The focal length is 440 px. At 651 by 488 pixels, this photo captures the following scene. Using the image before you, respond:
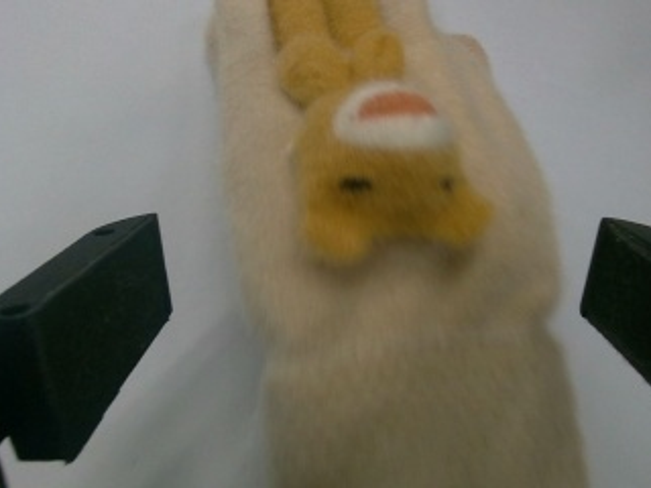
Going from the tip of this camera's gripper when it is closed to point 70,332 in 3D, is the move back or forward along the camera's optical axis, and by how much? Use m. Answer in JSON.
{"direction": "back", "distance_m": 0.044}

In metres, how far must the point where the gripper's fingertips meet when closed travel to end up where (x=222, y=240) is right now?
0.06

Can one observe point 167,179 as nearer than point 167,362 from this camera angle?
No

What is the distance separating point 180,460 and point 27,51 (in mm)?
161

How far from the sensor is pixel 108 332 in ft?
0.24

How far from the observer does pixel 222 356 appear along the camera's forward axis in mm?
137

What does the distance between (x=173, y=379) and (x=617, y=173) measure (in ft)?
0.58

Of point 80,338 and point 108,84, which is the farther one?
point 108,84

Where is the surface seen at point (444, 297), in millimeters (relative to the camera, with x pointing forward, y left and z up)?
(112, -31, -14)

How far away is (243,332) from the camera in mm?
140

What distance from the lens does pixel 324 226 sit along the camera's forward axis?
111mm

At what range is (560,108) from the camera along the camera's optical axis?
6.85 inches

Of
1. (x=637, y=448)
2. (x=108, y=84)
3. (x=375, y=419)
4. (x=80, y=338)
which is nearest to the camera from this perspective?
(x=80, y=338)

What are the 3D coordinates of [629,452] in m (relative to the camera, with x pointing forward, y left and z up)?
(0.133, -0.096, -0.066)

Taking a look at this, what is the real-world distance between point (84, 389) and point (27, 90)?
14.9 cm

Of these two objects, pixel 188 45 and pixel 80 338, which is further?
pixel 188 45

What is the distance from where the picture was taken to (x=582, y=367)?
0.14 metres

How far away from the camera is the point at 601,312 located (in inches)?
3.25

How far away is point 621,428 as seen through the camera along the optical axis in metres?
0.14

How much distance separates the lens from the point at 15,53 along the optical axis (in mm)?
174

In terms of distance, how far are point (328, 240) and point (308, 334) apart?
0.02 meters

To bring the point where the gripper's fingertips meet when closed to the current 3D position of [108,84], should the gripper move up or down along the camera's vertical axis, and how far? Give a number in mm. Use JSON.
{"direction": "up", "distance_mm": 56}

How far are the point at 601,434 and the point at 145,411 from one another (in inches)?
5.52

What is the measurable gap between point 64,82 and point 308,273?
5.30 inches

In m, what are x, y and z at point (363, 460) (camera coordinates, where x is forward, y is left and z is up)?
(0.094, -0.008, -0.047)

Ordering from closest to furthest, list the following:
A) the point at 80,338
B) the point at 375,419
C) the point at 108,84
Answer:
1. the point at 80,338
2. the point at 375,419
3. the point at 108,84

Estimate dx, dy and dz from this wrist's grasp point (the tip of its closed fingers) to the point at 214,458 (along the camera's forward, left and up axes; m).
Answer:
(0.020, 0.042, -0.066)
